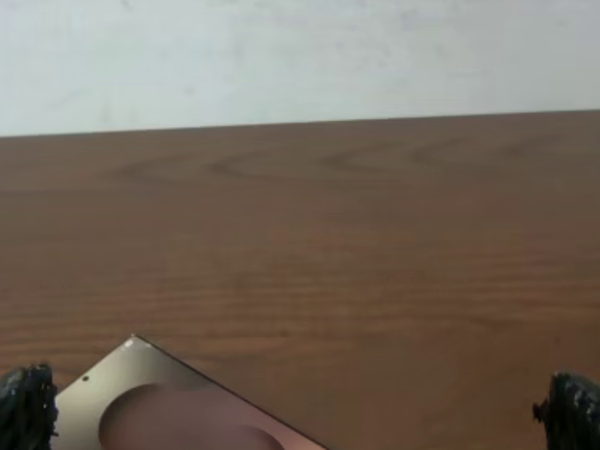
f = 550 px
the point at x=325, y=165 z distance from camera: 0.548 metres
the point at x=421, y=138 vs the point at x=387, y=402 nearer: the point at x=387, y=402
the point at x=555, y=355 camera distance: 0.337 metres
